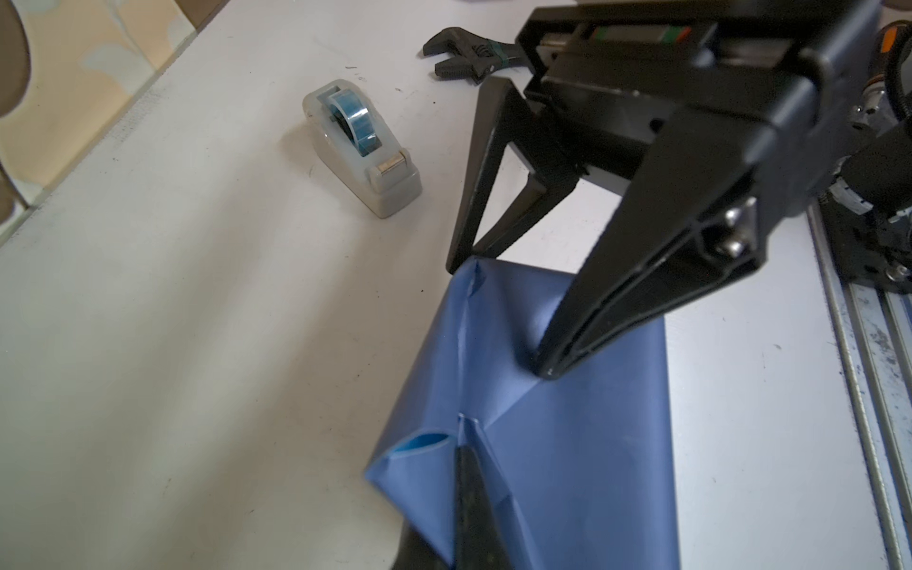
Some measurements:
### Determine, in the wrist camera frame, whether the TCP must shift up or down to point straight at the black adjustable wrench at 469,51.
Up

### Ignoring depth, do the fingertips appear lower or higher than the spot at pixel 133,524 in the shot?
Higher

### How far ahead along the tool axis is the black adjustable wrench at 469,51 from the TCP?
15.0 in

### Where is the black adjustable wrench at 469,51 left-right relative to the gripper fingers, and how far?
0.9 in right

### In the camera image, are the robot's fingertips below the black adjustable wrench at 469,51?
Yes

